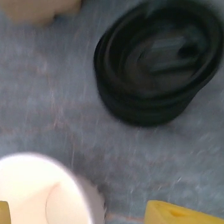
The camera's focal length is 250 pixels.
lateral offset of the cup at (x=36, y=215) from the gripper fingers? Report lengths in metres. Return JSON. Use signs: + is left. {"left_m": 0.04}
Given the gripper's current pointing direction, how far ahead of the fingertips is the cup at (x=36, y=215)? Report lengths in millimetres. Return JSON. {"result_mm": 106}
